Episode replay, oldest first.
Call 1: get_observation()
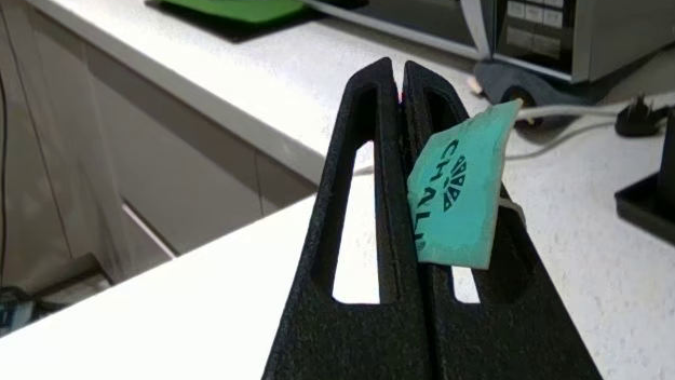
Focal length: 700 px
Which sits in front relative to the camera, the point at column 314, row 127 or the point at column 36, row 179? the point at column 314, row 127
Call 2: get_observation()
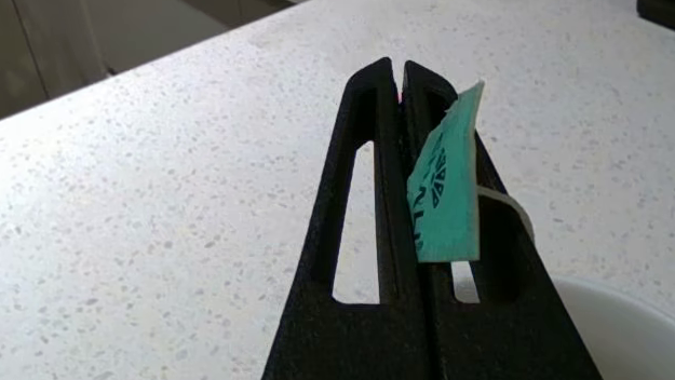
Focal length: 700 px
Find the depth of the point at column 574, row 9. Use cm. 48.2 cm
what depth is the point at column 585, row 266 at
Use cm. 30.2 cm
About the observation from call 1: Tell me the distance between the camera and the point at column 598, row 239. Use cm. 51.9 cm
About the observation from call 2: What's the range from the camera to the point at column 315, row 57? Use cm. 45.9 cm
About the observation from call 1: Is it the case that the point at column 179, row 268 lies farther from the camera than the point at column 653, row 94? nope
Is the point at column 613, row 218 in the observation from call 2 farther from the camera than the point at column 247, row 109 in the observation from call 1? nope
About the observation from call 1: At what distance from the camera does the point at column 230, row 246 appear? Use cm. 54.4 cm
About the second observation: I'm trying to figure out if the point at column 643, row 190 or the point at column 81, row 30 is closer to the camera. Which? the point at column 643, row 190
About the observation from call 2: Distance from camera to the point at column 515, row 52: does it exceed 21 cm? yep
